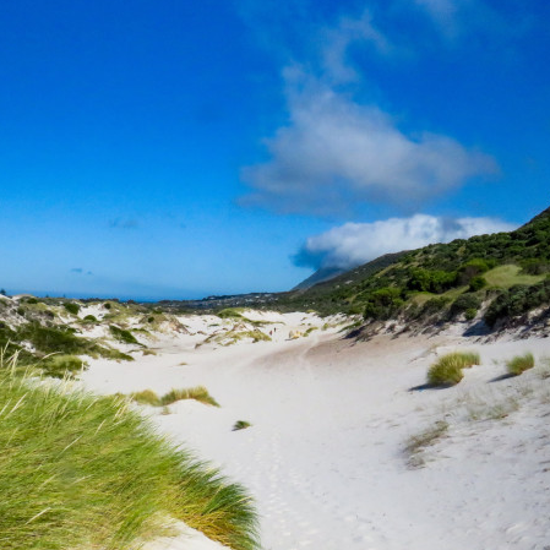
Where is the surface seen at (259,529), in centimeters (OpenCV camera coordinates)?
(-19, 312, 569)

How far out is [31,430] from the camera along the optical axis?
139 inches

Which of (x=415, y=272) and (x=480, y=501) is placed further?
(x=415, y=272)

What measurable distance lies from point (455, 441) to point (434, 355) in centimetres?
1001

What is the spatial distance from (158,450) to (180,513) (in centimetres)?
91

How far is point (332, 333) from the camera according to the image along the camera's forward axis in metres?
32.9

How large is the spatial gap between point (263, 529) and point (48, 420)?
11.0 ft

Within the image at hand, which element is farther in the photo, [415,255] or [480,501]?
[415,255]

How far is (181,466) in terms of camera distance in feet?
16.8

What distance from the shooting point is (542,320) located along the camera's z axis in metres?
17.6

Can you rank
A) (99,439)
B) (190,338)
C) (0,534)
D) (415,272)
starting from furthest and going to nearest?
1. (190,338)
2. (415,272)
3. (99,439)
4. (0,534)

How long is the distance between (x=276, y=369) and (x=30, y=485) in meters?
21.8

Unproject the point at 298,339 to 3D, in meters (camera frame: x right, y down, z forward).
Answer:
(1.61, 4.57, 33.06)

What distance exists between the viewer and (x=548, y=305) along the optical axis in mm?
17949

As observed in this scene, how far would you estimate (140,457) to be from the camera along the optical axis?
4091 mm

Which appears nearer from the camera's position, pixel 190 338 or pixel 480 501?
pixel 480 501

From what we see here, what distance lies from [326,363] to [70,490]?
20.7 m

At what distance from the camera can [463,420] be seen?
9.63 meters

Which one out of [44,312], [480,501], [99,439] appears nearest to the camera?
[99,439]

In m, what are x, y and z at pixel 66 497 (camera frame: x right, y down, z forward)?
(-1.25, 1.34, 2.79)

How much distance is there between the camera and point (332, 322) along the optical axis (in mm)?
45510

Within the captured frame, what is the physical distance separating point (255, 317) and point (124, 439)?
5953cm

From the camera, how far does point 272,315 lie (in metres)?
67.1
